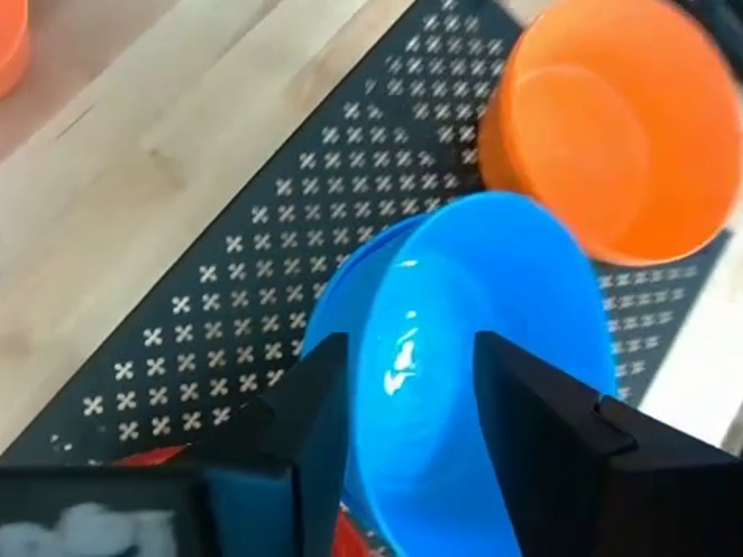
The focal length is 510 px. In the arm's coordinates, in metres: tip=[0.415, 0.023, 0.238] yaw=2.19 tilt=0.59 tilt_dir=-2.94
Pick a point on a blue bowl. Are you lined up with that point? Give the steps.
Blue bowl: at (456, 308)
Going straight down, the gripper lands at: (295, 361)
Offset right in the image ≈ 0.045 m
Offset up in the image ≈ 0.022 m
Image right, in the arm's axes = (cos(yaw), sin(yaw)) = (cos(2.19), sin(2.19)) = (-0.580, 0.814)
Image up, in the arm's axes = (-sin(yaw), cos(yaw)) = (-0.814, -0.580)
Move = offset right × image right + offset up × image up = 0.045 × (-0.580, 0.814) + 0.022 × (-0.814, -0.580) = (-0.044, 0.024) m
Goal = tip + move = (0.415, 0.023) + (-0.044, 0.024) = (0.371, 0.047) m
Distance to move = √((-0.044)² + 0.024²) = 0.050 m
Lined up (within 0.02 m)? 0.050 ≥ 0.02, so no
